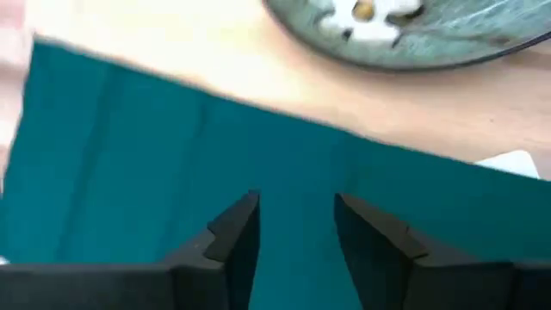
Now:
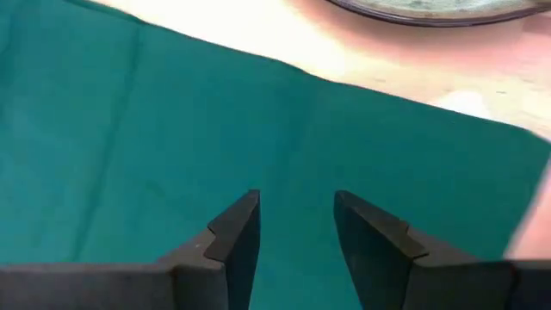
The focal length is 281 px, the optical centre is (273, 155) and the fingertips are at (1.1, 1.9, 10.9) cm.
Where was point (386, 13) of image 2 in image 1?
[379, 64]
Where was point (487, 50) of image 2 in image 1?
[477, 86]
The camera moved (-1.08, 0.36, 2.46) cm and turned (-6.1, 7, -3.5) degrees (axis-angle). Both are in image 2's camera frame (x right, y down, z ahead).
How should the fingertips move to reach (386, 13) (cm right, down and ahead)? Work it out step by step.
Same point in image 1: (379, 64)
Lens distortion: small
Corrected for the turn = (379, 64) rotated by (6.1, -7, 3.5) degrees = (351, 40)
Shift in x = 351 - 386 = -35 px
Pixels from centre = 351 - 273 = 78 px
Depth = (focal length · move right - pixels from centre · move ahead) / shift = (281 · (-1.08) - 78 · 2.46) / (-35) = (-303.48 - 191.88) / (-35) = -495.36 / (-35) = 14.2 cm
Right of the camera = (x - centre x) · depth / focal length = (386 - 273) · 14.2 / 281 = 5.7 cm
Down from the camera = (y - centre y) · depth / focal length = (13 - 155) · 14.2 / 281 = -7.2 cm
Offset = (right, down, depth) - fingertips = (5.7, -7.2, 14.2) - (1.1, 1.9, 10.9) = (4.6, -9.1, 3.3) cm
If I closed now, would that point be between the fingertips? no
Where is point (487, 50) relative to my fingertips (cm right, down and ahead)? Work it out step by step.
Same point in image 1: (477, 86)
Lens distortion: small
Corrected for the turn = (477, 86) rotated by (6.1, -7, 3.5) degrees = (438, 71)
Shift in x = 438 - 487 = -49 px
Pixels from centre = 438 - 273 = 165 px
Depth = (focal length · move right - pixels from centre · move ahead) / shift = (281 · (-1.08) - 165 · 2.46) / (-49) = (-303.48 - 405.9) / (-49) = -709.38 / (-49) = 14.5 cm
Right of the camera ≈ 11.2 cm
Down from the camera ≈ -5.5 cm
Offset = (right, down, depth) - fingertips = (11.2, -5.5, 14.5) - (1.1, 1.9, 10.9) = (10.1, -7.4, 3.6) cm
If I closed now, would that point be between the fingertips? no
